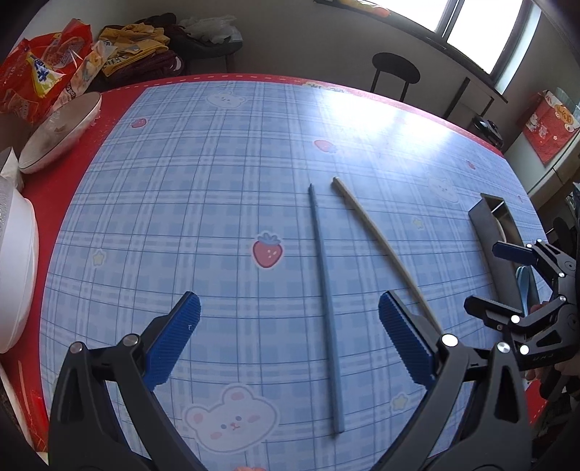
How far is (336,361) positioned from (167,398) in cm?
13.1

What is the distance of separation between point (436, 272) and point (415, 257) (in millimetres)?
32

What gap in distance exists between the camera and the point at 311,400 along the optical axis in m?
0.130

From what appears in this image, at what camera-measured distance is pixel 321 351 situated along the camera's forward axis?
150mm

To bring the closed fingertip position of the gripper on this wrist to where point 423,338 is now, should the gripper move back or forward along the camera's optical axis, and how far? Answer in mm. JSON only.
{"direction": "back", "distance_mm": 66}

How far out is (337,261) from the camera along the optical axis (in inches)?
7.45

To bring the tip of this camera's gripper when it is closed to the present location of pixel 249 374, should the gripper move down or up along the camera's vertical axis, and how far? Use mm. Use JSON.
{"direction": "down", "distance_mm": 66}

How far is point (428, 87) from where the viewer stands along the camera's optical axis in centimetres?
95.8

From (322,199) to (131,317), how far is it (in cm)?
20.5

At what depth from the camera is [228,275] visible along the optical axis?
0.552ft

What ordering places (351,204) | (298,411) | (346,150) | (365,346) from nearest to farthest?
(298,411)
(365,346)
(351,204)
(346,150)

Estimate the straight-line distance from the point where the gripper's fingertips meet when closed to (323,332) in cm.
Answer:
5.6

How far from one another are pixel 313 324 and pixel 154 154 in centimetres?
24.7

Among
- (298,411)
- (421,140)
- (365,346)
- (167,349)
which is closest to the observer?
(167,349)

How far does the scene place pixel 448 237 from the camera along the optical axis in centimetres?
22.9

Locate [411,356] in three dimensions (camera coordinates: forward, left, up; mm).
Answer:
(67, -47, -48)

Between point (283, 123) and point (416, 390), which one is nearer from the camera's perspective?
point (416, 390)

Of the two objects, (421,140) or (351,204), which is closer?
(351,204)

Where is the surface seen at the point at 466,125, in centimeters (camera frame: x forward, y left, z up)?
(114.8, -134.2, 81.6)

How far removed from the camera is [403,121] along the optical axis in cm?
35.7

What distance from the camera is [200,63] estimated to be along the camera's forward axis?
29.33 inches

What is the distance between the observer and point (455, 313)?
0.180 meters

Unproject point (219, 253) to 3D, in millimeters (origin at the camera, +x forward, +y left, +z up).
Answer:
(175, 57, -17)

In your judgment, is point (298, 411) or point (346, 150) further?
point (346, 150)

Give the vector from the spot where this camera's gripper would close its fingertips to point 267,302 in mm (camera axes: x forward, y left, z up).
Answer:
(33, 17, -18)

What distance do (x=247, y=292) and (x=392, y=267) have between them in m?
0.135

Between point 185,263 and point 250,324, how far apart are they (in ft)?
0.235
